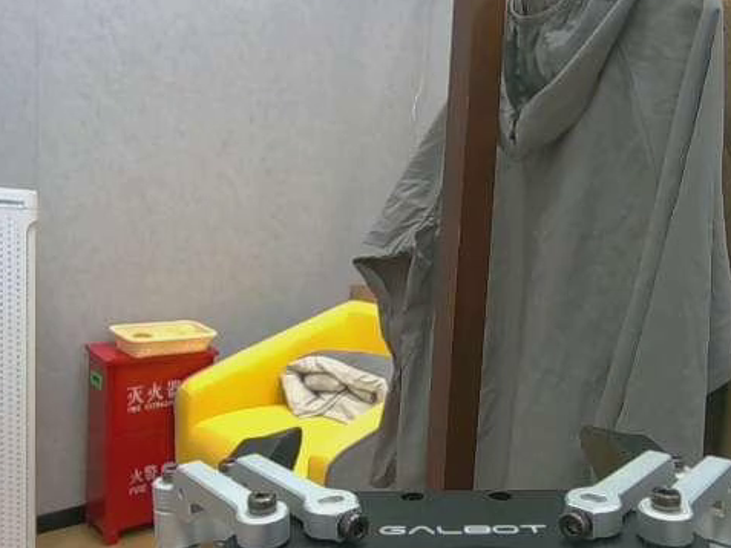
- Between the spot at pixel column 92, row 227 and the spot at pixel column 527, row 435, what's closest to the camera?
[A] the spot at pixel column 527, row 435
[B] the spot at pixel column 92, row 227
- [A] the spot at pixel column 527, row 435
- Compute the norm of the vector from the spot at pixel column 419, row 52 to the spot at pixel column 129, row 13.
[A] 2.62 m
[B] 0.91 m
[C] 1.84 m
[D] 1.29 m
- [D] 1.29 m
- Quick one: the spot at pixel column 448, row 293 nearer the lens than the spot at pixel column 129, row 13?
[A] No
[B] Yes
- [B] Yes
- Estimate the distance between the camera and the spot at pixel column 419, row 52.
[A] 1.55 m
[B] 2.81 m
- [B] 2.81 m
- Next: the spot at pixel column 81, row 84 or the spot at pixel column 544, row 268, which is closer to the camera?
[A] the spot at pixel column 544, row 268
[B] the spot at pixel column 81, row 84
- [A] the spot at pixel column 544, row 268
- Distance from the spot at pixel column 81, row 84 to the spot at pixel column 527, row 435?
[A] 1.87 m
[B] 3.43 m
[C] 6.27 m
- [A] 1.87 m
